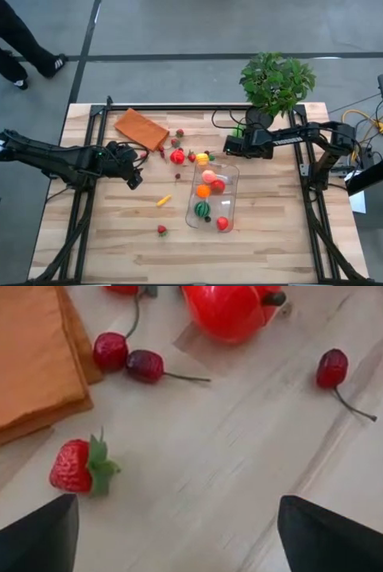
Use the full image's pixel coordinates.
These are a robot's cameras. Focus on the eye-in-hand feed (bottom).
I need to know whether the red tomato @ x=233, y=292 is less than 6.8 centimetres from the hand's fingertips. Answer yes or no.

No.

